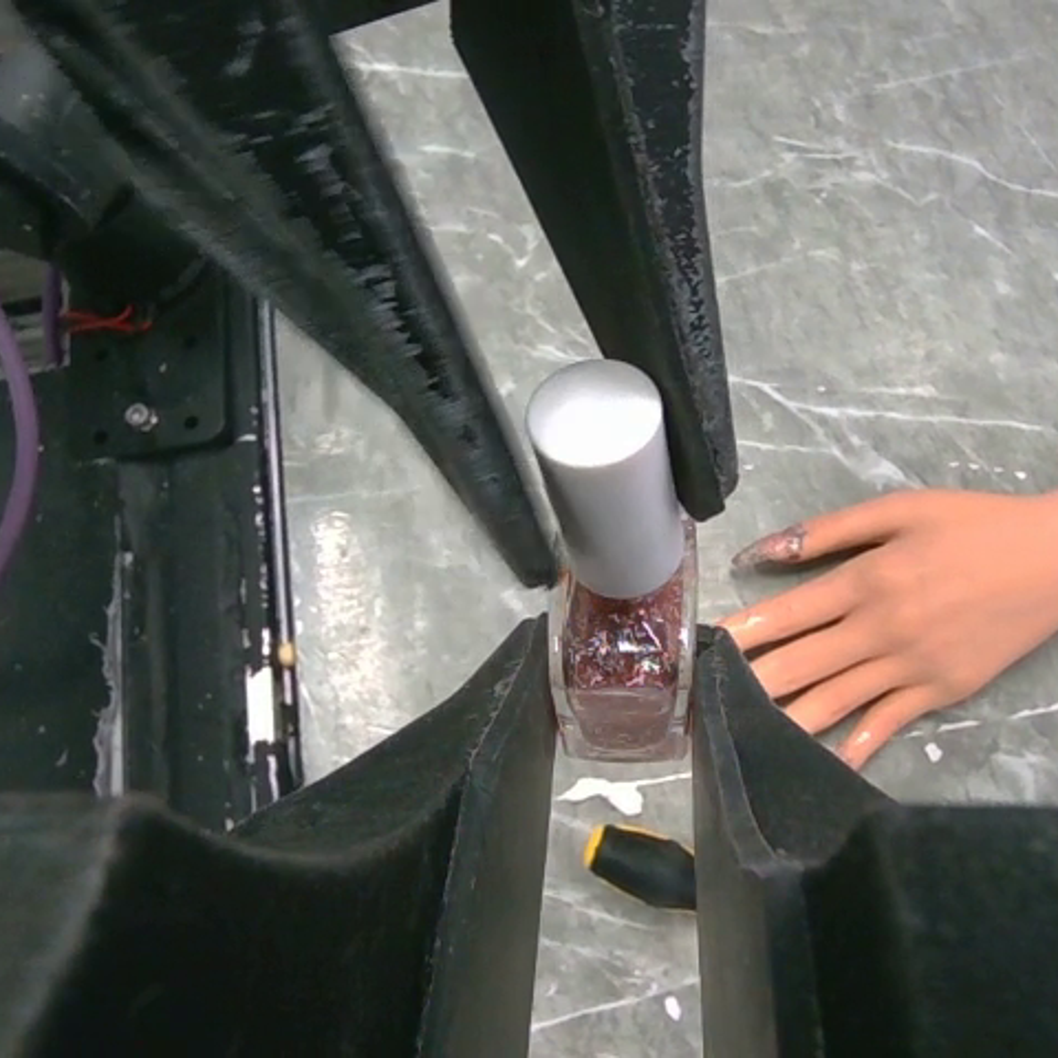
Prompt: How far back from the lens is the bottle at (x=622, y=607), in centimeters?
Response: I'd estimate 12.7 centimeters.

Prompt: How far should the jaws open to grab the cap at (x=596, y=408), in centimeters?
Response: I'd estimate 1.4 centimeters.

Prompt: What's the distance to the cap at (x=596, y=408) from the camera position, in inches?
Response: Somewhere near 4.2 inches.

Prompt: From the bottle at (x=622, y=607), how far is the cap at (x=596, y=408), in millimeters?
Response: The distance is about 31 millimeters.

